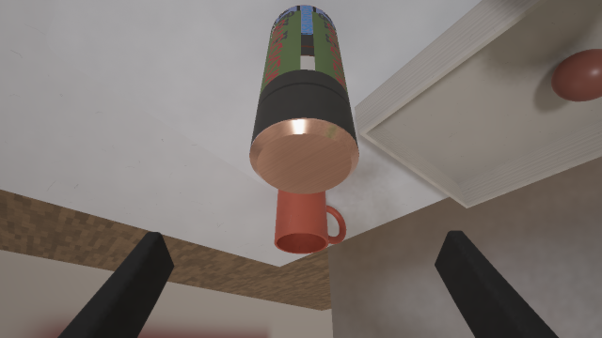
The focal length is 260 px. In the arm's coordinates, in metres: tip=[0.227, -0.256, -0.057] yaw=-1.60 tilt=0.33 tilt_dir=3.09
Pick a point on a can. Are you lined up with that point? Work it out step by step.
Can: pixel (304, 107)
Going straight down, the gripper lands at: (304, 167)
Gap right in the image ≈ -0.001 m
Gap up in the image ≈ 0.026 m
Image right, in the arm's axes = (cos(yaw), sin(yaw)) = (cos(-1.60), sin(-1.60)) = (-0.029, -1.000)
Image up, in the arm's axes = (-sin(yaw), cos(yaw)) = (1.000, -0.029)
Move = gap right × image right + gap up × image up = -0.001 × (-0.029, -1.000) + 0.026 × (1.000, -0.029) = (0.026, 0.000) m
New position = tip + move = (0.227, -0.256) + (0.026, 0.000) = (0.253, -0.256) m
Distance to move = √(0.026² + 0.000²) = 0.026 m
Lined up (within 0.02 m)? 0.026 ≥ 0.02, so no
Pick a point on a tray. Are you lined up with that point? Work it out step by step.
Tray: pixel (490, 100)
Going straight down, the gripper lands at: (304, 167)
Gap right in the image ≈ 0.181 m
Gap up in the image ≈ -0.057 m (measured in the arm's xy plane; from this camera angle, the point appears above the landing spot)
Image right, in the arm's axes = (cos(yaw), sin(yaw)) = (cos(-1.60), sin(-1.60)) = (-0.029, -1.000)
Image up, in the arm's axes = (-sin(yaw), cos(yaw)) = (1.000, -0.029)
Move = gap right × image right + gap up × image up = 0.181 × (-0.029, -1.000) + (-0.057) × (1.000, -0.029) = (-0.062, -0.179) m
New position = tip + move = (0.227, -0.256) + (-0.062, -0.179) = (0.165, -0.435) m
Distance to move = √((-0.062)² + (-0.179)²) = 0.189 m
Lined up (within 0.02 m)? 0.189 ≥ 0.02, so no
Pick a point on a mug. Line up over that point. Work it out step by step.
Mug: pixel (305, 220)
Going straight down, the gripper lands at: (304, 167)
Gap right in the image ≈ 0.003 m
Gap up in the image ≈ -0.182 m
Image right, in the arm's axes = (cos(yaw), sin(yaw)) = (cos(-1.60), sin(-1.60)) = (-0.029, -1.000)
Image up, in the arm's axes = (-sin(yaw), cos(yaw)) = (1.000, -0.029)
Move = gap right × image right + gap up × image up = 0.003 × (-0.029, -1.000) + (-0.182) × (1.000, -0.029) = (-0.182, 0.002) m
New position = tip + move = (0.227, -0.256) + (-0.182, 0.002) = (0.045, -0.254) m
Distance to move = √((-0.182)² + 0.002²) = 0.182 m
Already lined up (within 0.02 m)? 0.182 ≥ 0.02, so no
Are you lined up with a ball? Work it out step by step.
Ball: pixel (579, 76)
Going straight down, the gripper lands at: (304, 167)
Gap right in the image ≈ 0.209 m
Gap up in the image ≈ -0.012 m (measured in the arm's xy plane; from this camera angle, the point appears above the landing spot)
Image right, in the arm's axes = (cos(yaw), sin(yaw)) = (cos(-1.60), sin(-1.60)) = (-0.029, -1.000)
Image up, in the arm's axes = (-sin(yaw), cos(yaw)) = (1.000, -0.029)
Move = gap right × image right + gap up × image up = 0.209 × (-0.029, -1.000) + (-0.012) × (1.000, -0.029) = (-0.018, -0.209) m
New position = tip + move = (0.227, -0.256) + (-0.018, -0.209) = (0.209, -0.465) m
Distance to move = √((-0.018)² + (-0.209)²) = 0.210 m
Lined up (within 0.02 m)? 0.210 ≥ 0.02, so no
